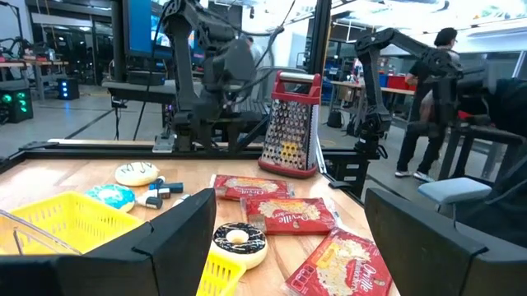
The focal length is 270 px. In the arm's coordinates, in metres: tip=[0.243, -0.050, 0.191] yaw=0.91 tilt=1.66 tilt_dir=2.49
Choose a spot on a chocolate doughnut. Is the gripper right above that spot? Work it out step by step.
Chocolate doughnut: at (239, 238)
Where the gripper would land: below the image
Gap right in the image ≈ -0.035 m
Gap up in the image ≈ 0.221 m
Image right, in the arm's axes = (cos(yaw), sin(yaw)) = (cos(0.91), sin(0.91)) = (0.614, 0.790)
Image up, in the arm's axes = (-sin(yaw), cos(yaw)) = (-0.790, 0.614)
Move = gap right × image right + gap up × image up = -0.035 × (0.614, 0.790) + 0.221 × (-0.790, 0.614) = (-0.196, 0.108) m
New position = tip + move = (0.243, -0.050) + (-0.196, 0.108) = (0.047, 0.058) m
Length of the move = √((-0.196)² + 0.108²) = 0.224 m
Lined up (within 0.02 m)? 0.224 ≥ 0.02, so no
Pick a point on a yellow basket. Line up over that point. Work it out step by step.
Yellow basket: at (76, 218)
Where the gripper would land: below the image
Gap right in the image ≈ -0.274 m
Gap up in the image ≈ 0.242 m
Image right, in the arm's axes = (cos(yaw), sin(yaw)) = (cos(0.91), sin(0.91)) = (0.614, 0.790)
Image up, in the arm's axes = (-sin(yaw), cos(yaw)) = (-0.790, 0.614)
Move = gap right × image right + gap up × image up = -0.274 × (0.614, 0.790) + 0.242 × (-0.790, 0.614) = (-0.359, -0.068) m
New position = tip + move = (0.243, -0.050) + (-0.359, -0.068) = (-0.116, -0.118) m
Length of the move = √((-0.359)² + (-0.068)²) = 0.365 m
Lined up to begin with (within 0.02 m)? 0.365 ≥ 0.02, so no
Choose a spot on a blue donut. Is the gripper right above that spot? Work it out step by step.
Blue donut: at (114, 194)
Where the gripper would land: below the image
Gap right in the image ≈ -0.257 m
Gap up in the image ≈ 0.313 m
Image right, in the arm's axes = (cos(yaw), sin(yaw)) = (cos(0.91), sin(0.91)) = (0.614, 0.790)
Image up, in the arm's axes = (-sin(yaw), cos(yaw)) = (-0.790, 0.614)
Move = gap right × image right + gap up × image up = -0.257 × (0.614, 0.790) + 0.313 × (-0.790, 0.614) = (-0.405, -0.011) m
New position = tip + move = (0.243, -0.050) + (-0.405, -0.011) = (-0.162, -0.061) m
Length of the move = √((-0.405)² + (-0.011)²) = 0.405 m
Lined up (within 0.02 m)? 0.405 ≥ 0.02, so no
